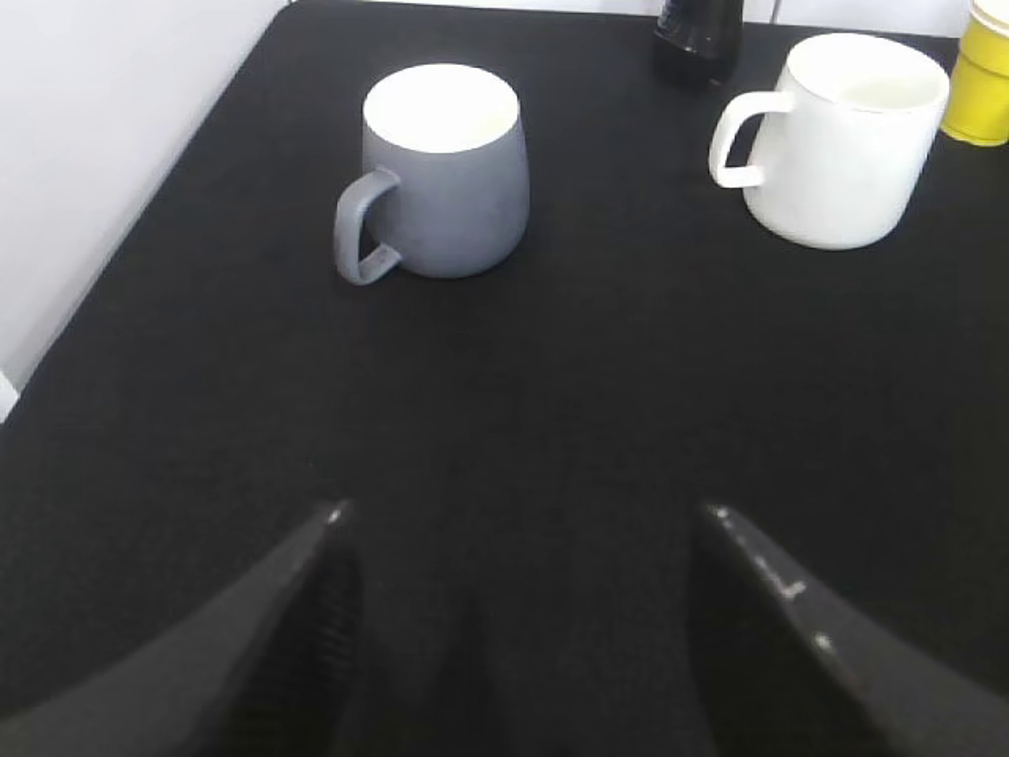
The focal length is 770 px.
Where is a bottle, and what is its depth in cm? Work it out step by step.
Location: (699, 32)
Edge pixels: (653, 44), (738, 44)
Span in pixels = 738 − 653 = 85 px
Physical span ≈ 5.9 cm
Distance from the camera = focal length × physical span ÷ span in pixels = 770 × 5.9 ÷ 85 = 53.4 cm
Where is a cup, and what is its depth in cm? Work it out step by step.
Location: (845, 134)
Edge pixels: (783, 237), (864, 35)
Span in pixels = √((864 − 783)² + (237 − 35)²) = 218 px
Physical span ≈ 12.1 cm
Distance from the camera = focal length × physical span ÷ span in pixels = 770 × 12.1 ÷ 218 = 42.7 cm
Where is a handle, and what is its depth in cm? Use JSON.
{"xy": [372, 185], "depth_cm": 36.9}
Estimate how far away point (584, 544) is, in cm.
31.0
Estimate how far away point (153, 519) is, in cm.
31.5
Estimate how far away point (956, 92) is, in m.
0.517
